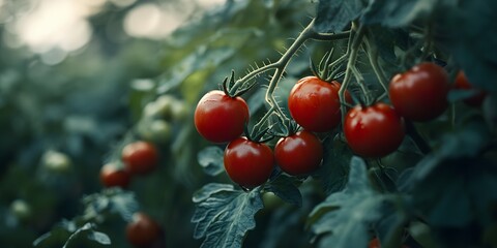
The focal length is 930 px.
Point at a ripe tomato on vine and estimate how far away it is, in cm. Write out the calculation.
Location: (374, 129)
Endpoints: (344, 129), (404, 130)
Span in the image = √((404 − 344)² + (130 − 129)²) = 60 px
Actual span ≈ 3.2 cm
Depth = focal length × actual span / span in the image = 930 × 3.2 / 60 = 49.6 cm
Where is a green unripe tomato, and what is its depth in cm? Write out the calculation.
Location: (154, 130)
Endpoints: (138, 127), (170, 133)
Span in the image = √((170 − 138)² + (133 − 127)²) = 33 px
Actual span ≈ 3.1 cm
Depth = focal length × actual span / span in the image = 930 × 3.1 / 33 = 87.4 cm
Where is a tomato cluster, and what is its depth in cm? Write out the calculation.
Location: (323, 118)
Endpoints: (207, 138), (480, 95)
Span in the image = √((480 − 207)² + (138 − 95)²) = 276 px
Actual span ≈ 15.7 cm
Depth = focal length × actual span / span in the image = 930 × 15.7 / 276 = 52.9 cm
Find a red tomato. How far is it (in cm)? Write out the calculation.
Location: (316, 103)
Endpoints: (294, 86), (339, 122)
Span in the image = √((339 − 294)² + (122 − 86)²) = 58 px
Actual span ≈ 3.2 cm
Depth = focal length × actual span / span in the image = 930 × 3.2 / 58 = 51.3 cm
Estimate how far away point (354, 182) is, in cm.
49.1
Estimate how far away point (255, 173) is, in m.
0.543
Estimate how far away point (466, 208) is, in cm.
44.7
